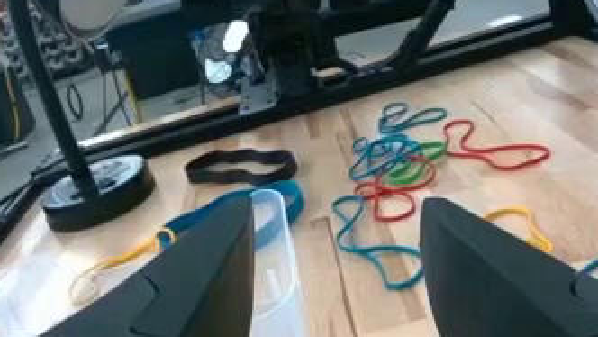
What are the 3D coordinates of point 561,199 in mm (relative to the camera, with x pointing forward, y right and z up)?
(437, 193, -22)

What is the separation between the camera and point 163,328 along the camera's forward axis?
2.43 inches

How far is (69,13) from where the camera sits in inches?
20.59

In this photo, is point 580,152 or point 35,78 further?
point 35,78

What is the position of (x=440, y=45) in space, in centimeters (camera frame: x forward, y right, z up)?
(75.7, 18.4, 16.1)

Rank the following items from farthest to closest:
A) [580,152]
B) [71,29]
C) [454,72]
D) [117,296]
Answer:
1. [454,72]
2. [71,29]
3. [580,152]
4. [117,296]

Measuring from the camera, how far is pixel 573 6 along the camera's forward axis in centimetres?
72.3

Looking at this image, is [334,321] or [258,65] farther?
[258,65]

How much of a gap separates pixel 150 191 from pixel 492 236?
60.5cm

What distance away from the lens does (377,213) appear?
48.9cm

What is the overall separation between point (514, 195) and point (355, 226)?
0.126 metres

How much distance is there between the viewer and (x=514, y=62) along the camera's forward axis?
67.6 centimetres

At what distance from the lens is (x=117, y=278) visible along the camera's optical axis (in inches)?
20.96

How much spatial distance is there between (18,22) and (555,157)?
51.4cm

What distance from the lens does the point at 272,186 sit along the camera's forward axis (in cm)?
57.9

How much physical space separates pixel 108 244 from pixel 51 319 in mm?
102

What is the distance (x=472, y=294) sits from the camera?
0.085 meters

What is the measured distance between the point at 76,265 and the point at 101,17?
9.55 inches

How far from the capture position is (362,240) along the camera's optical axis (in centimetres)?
46.4

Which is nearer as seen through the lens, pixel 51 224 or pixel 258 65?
pixel 51 224

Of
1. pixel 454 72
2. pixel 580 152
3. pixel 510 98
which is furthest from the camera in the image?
pixel 454 72

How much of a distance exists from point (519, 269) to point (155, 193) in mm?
618

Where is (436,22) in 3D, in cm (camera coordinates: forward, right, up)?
(73.7, 17.6, 18.7)
